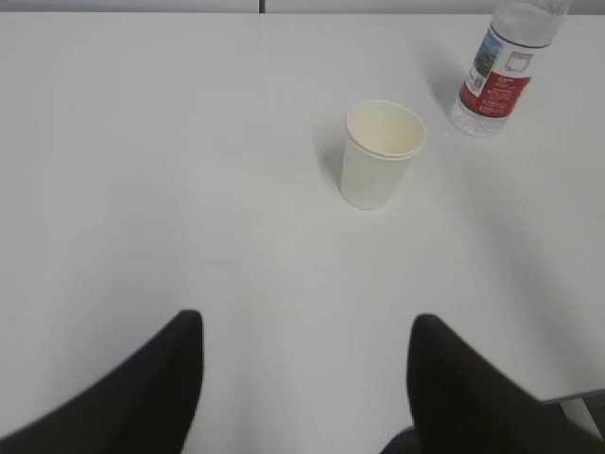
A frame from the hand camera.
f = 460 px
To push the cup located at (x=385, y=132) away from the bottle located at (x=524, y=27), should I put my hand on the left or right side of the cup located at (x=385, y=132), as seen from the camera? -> Right
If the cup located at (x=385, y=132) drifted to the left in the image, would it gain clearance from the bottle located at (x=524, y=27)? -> Yes
